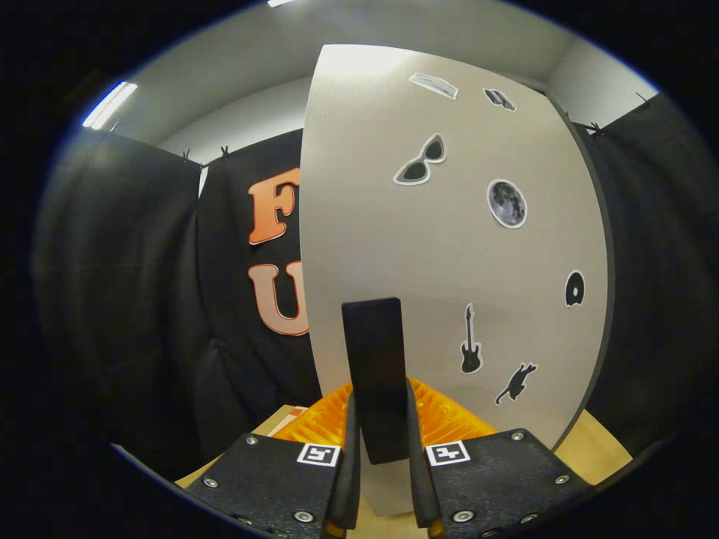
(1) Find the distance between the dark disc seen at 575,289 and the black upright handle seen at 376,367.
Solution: Approximately 8.4 inches.
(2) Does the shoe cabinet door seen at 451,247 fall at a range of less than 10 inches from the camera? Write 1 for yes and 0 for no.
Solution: 1
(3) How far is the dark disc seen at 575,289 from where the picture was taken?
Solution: Approximately 6.9 inches.
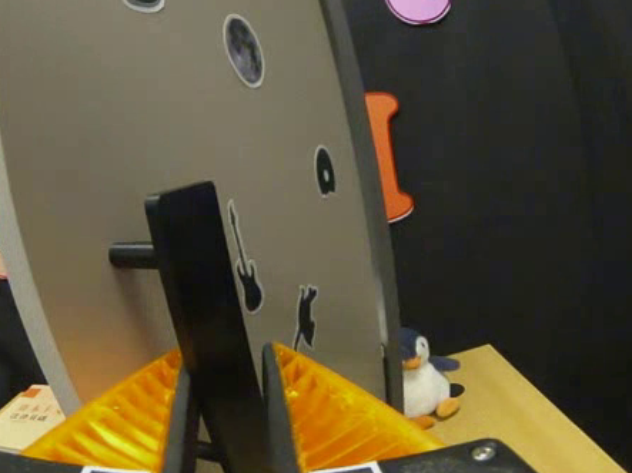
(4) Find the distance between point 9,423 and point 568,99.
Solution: Approximately 48.2 inches.
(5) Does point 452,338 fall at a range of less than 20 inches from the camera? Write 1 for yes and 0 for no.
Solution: 0
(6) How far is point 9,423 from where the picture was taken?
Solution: Approximately 24.0 inches.
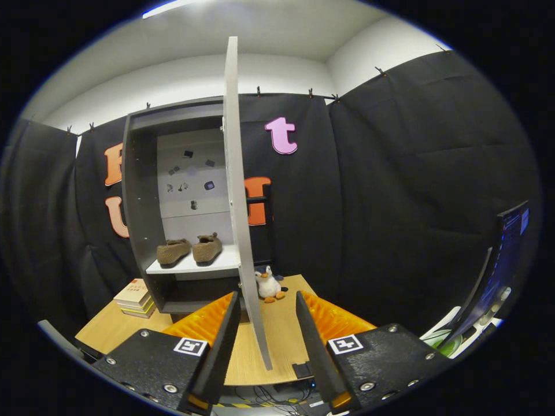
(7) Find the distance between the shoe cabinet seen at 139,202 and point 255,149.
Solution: Approximately 24.0 inches.
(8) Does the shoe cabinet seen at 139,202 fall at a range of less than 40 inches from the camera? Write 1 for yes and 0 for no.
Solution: 1
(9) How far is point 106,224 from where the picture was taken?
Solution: Approximately 30.3 inches.
